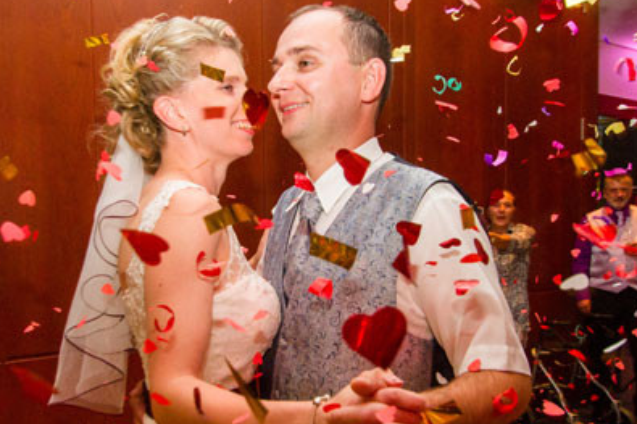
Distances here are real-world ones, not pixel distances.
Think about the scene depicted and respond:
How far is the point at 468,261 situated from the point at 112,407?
1430mm

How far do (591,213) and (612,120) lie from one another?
2761 mm

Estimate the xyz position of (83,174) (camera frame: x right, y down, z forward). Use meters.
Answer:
(-1.06, -0.16, 2.81)

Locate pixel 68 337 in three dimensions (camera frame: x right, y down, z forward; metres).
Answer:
(-0.79, 0.40, 1.96)

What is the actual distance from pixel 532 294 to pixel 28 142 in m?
3.71

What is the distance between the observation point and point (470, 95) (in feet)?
14.5

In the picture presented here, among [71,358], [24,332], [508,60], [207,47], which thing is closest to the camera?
[207,47]

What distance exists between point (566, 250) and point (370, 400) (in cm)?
481

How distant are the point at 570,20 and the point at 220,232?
4.86m

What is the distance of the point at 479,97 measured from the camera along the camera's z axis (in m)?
4.45

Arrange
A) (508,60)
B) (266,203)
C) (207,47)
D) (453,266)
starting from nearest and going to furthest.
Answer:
1. (453,266)
2. (207,47)
3. (266,203)
4. (508,60)

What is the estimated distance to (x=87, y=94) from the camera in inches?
111

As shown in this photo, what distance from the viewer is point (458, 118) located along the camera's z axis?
4.34 m

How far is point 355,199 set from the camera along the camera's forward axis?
1.15m

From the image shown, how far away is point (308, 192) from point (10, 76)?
1.99 m

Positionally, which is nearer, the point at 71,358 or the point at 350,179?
the point at 350,179

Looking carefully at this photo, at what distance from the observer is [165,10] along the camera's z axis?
9.93ft

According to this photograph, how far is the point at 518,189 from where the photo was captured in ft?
15.6

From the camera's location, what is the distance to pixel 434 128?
4177 mm

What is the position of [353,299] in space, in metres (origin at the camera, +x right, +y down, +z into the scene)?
(0.06, 0.15, 1.08)

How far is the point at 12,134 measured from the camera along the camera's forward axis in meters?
2.67

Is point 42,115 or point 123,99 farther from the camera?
point 42,115

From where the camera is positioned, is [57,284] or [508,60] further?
[508,60]
